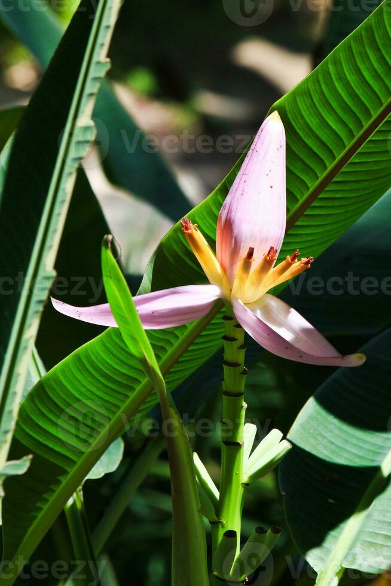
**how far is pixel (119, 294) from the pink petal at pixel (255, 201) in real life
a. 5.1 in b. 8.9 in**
a. 5.1 in

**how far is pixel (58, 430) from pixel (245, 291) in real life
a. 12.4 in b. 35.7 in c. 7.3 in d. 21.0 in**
a. 12.4 in

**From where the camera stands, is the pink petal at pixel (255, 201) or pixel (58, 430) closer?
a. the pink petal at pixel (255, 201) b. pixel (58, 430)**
a. the pink petal at pixel (255, 201)

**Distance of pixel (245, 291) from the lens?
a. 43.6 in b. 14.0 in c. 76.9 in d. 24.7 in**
d. 24.7 in

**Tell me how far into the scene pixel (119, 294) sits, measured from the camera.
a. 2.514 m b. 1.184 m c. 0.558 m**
c. 0.558 m

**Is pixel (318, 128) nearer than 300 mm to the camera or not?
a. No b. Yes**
a. No

